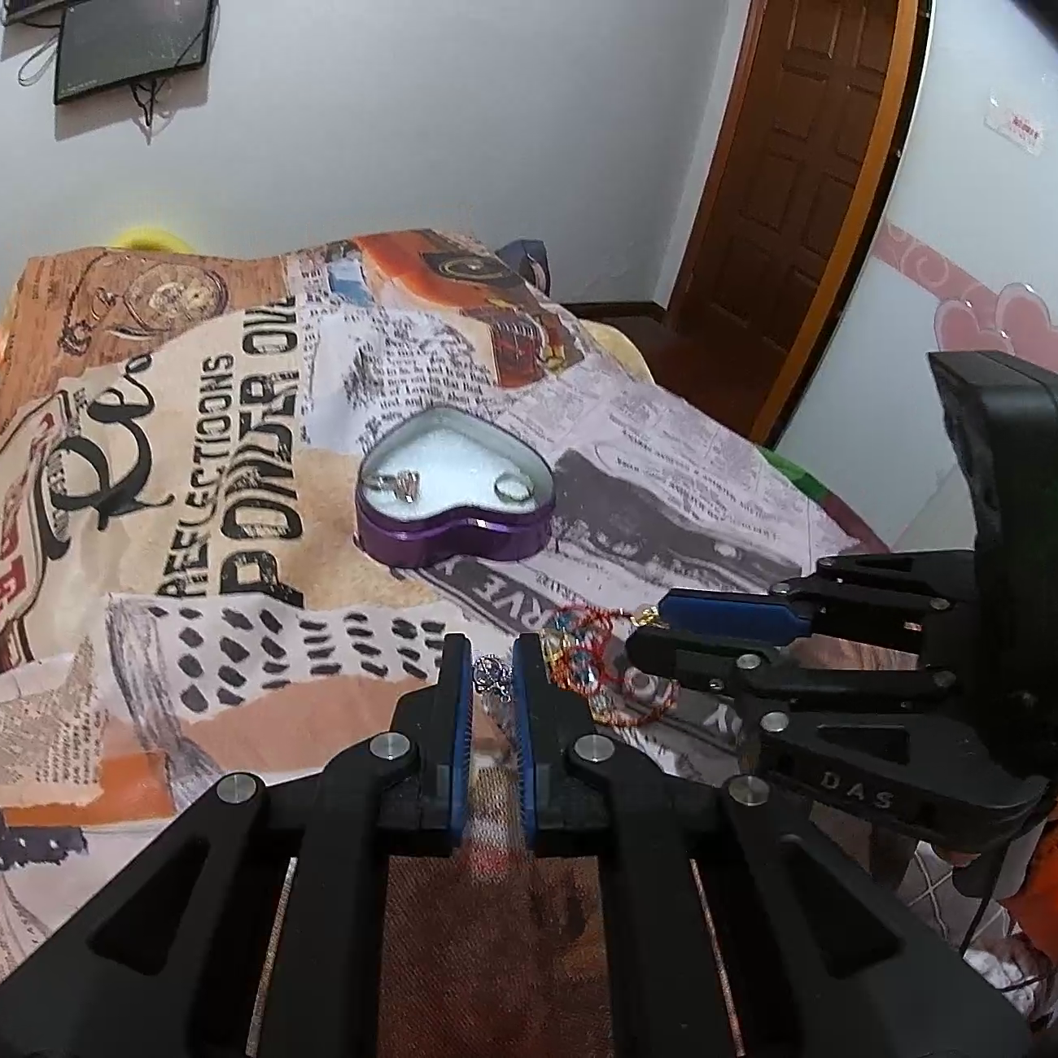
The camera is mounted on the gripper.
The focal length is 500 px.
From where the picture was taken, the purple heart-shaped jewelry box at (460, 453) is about 11.1 in away.
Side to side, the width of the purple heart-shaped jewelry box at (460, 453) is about 4.0 in.
